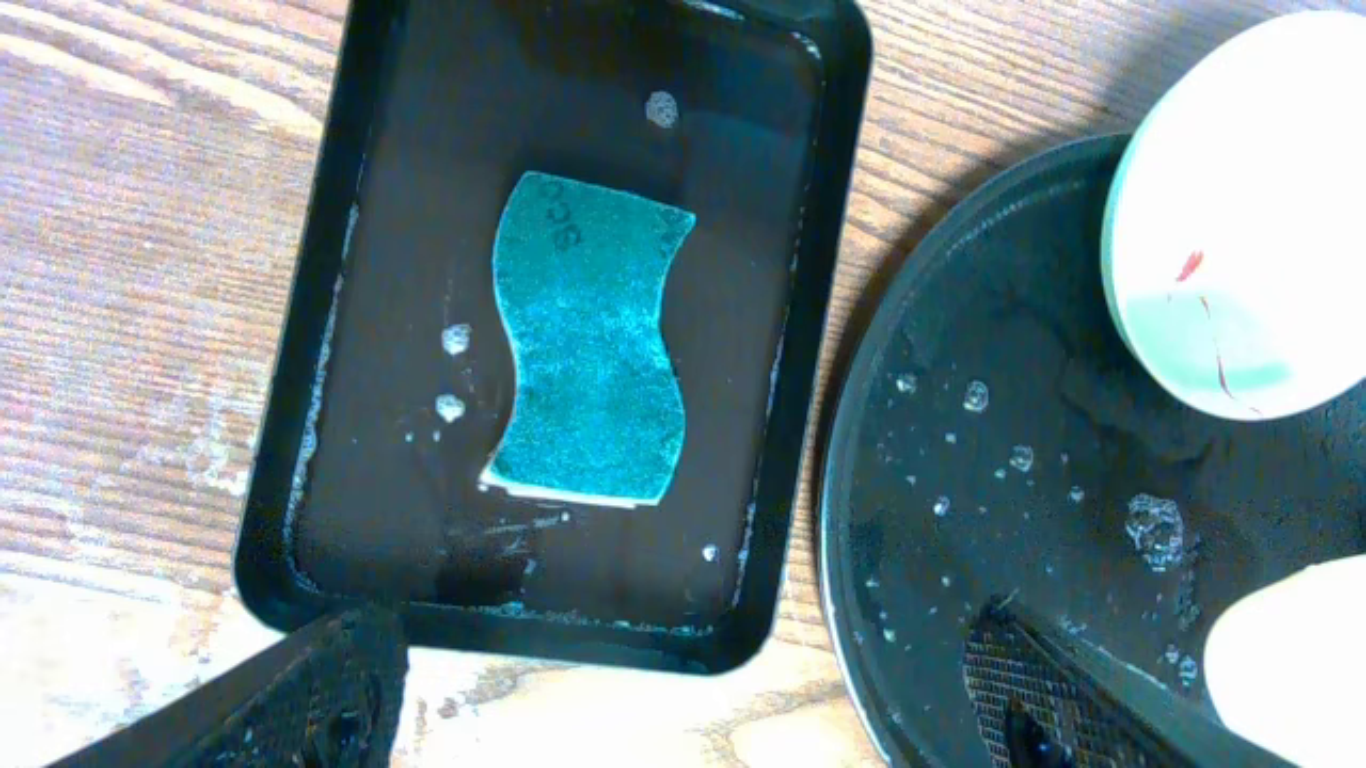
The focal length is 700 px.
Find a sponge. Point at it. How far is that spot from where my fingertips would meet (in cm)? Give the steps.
Where the fingertips would meet: at (680, 630), depth ≈ 9.5 cm
Sponge: at (590, 237), depth ≈ 28.0 cm
Ahead = object depth - fingertip depth = 28.0 - 9.5 = 18.5 cm
Right of the fingertips ≈ -3.8 cm
Down from the fingertips ≈ -9.3 cm
Straight-line distance = √(ahead² + right² + down²) = √(18.5² + (-3.8)² + (-9.3)²) = 21.1 cm
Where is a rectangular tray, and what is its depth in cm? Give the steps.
Location: (496, 88)
Edges: (298, 268), (815, 358)
Span in the image = √((815 - 298)² + (358 - 268)²) = 525 px
Physical span ≈ 19.3 cm
Distance = focal length × physical span / span in the image = 700 × 19.3 / 525 = 25.7 cm
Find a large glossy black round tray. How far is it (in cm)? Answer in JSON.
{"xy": [955, 530], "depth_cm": 32.0}
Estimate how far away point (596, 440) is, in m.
0.278
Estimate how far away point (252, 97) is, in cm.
25.9
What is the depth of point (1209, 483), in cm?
35.4
